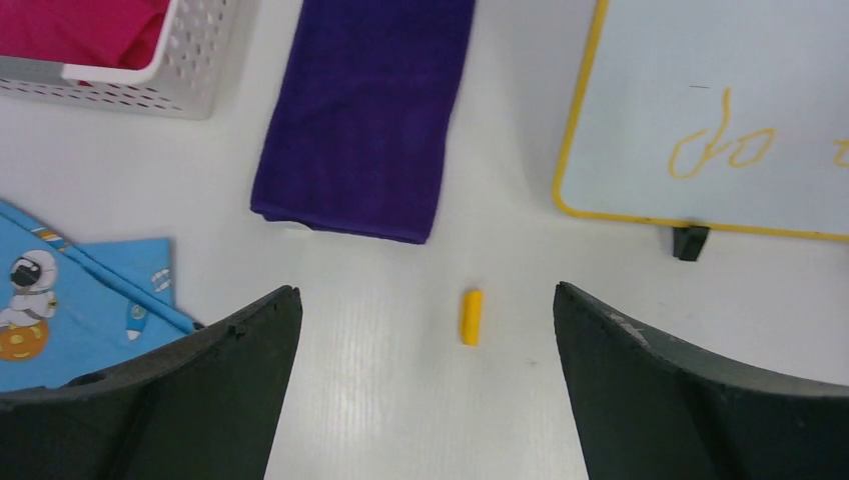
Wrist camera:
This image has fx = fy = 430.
The forward offset of the board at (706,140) from the gripper's fingertips along the tool axis is 0.14 metres.
The side of the gripper that the board is on is the right.
